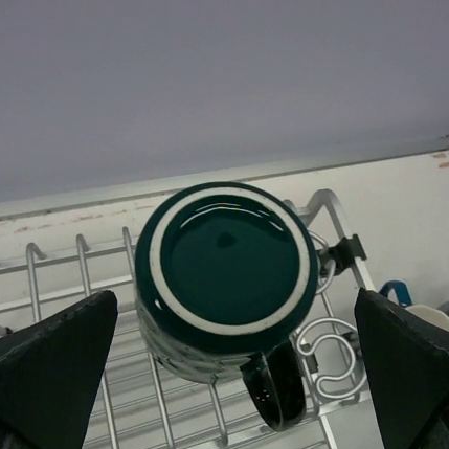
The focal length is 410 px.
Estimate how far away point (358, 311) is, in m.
0.144
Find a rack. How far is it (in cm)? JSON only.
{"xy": [207, 424], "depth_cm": 44.9}
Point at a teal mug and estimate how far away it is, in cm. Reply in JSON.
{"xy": [225, 259], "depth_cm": 17.9}
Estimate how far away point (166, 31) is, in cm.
37.1
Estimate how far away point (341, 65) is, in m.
0.478
